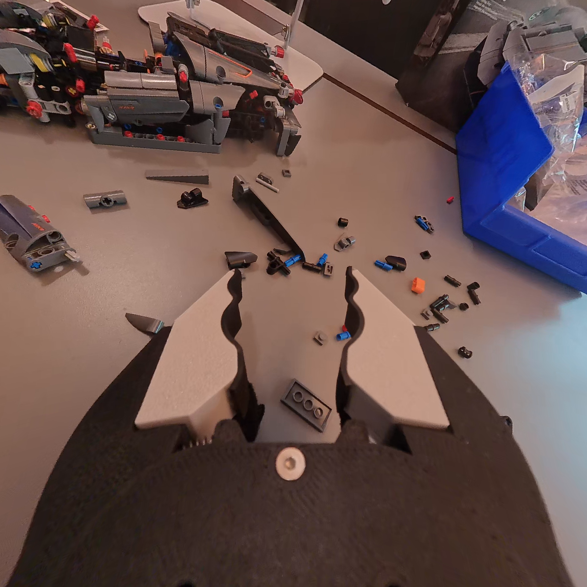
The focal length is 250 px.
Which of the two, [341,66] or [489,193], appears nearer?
[489,193]

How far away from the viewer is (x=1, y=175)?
0.546ft

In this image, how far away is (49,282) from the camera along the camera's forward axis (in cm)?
14.5

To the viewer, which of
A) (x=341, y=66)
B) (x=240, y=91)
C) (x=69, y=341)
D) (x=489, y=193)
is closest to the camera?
(x=69, y=341)

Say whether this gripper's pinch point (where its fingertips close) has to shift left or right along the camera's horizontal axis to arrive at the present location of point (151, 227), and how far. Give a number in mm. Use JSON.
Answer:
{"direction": "left", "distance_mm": 106}

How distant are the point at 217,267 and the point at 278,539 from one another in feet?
0.538

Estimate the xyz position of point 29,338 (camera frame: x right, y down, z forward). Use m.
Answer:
(-0.140, 0.024, 0.130)

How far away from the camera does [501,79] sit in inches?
13.81

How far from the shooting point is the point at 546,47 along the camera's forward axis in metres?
0.342

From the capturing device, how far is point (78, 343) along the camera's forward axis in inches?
5.35

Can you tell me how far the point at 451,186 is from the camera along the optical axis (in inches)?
13.76

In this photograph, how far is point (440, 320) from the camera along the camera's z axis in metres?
0.220

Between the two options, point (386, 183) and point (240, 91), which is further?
point (386, 183)

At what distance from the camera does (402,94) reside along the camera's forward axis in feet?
1.490

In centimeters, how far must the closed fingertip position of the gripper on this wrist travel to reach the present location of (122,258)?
11.6

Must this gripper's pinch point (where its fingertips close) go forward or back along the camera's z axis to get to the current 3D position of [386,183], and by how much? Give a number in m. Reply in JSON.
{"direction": "forward", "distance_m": 0.150}

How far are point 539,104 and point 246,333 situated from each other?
0.404 m

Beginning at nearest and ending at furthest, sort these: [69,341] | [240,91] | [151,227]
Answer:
[69,341] < [151,227] < [240,91]

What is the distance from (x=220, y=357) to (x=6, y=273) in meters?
0.158

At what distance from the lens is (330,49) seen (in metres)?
0.462

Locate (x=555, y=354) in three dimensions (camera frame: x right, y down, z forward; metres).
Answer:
(0.262, 0.061, 0.245)

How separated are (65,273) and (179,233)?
72mm

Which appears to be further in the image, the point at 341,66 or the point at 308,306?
the point at 341,66

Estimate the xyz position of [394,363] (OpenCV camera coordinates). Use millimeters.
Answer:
(31, 22, 76)

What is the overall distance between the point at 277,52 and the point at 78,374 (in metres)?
0.336

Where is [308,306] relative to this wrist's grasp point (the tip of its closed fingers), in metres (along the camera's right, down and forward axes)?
(0.011, 0.025, 0.037)

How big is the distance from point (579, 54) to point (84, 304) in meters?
0.643
